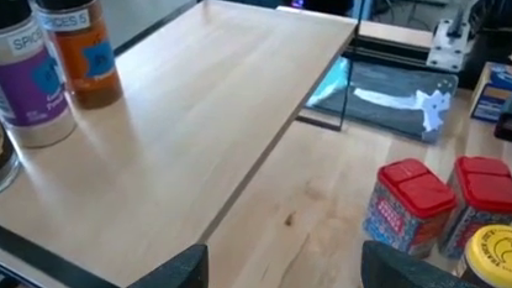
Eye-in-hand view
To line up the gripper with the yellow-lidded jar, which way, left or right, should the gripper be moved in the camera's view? Right
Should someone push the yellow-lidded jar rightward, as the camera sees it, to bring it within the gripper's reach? No
